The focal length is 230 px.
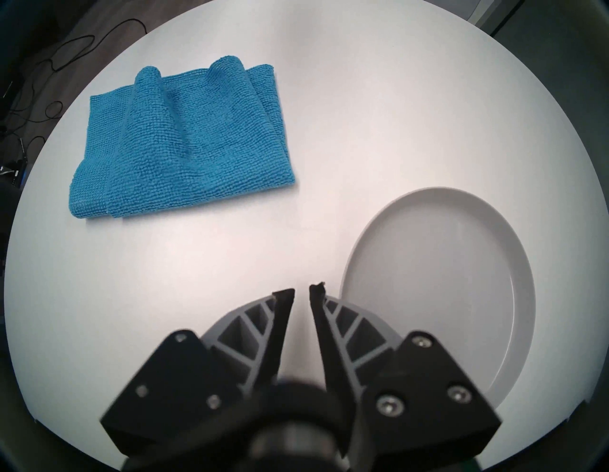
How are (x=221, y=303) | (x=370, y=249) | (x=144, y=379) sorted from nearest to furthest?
(x=144, y=379), (x=221, y=303), (x=370, y=249)

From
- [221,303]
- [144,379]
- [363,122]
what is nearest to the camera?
[144,379]

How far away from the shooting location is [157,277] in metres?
0.144

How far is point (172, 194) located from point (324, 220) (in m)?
0.105

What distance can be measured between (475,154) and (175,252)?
282 mm

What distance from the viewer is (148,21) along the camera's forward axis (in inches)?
43.51

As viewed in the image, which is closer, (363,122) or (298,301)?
(298,301)

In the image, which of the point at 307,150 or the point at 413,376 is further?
the point at 307,150

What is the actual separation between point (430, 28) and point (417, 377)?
399 mm

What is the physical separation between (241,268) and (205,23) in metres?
0.248

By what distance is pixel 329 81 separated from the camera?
0.201 m

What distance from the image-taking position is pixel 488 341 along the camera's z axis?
16.5 centimetres

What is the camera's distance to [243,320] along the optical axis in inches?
3.19

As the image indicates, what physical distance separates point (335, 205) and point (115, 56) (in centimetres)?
168.0

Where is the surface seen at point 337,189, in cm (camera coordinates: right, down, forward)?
(2.8, -3.1, 17.8)

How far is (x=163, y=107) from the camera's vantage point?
0.139 meters

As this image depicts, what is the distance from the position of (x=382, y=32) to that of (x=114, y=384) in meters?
0.412

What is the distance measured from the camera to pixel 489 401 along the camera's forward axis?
14.4 cm

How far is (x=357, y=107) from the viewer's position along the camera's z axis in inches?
7.84

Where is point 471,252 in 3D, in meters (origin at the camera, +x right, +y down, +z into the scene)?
(0.144, 0.019, 0.182)

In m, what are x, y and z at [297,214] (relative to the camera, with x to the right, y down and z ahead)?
(-0.003, -0.011, 0.169)

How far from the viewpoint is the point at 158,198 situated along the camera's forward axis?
0.140 meters

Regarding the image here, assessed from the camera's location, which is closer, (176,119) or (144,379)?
(144,379)
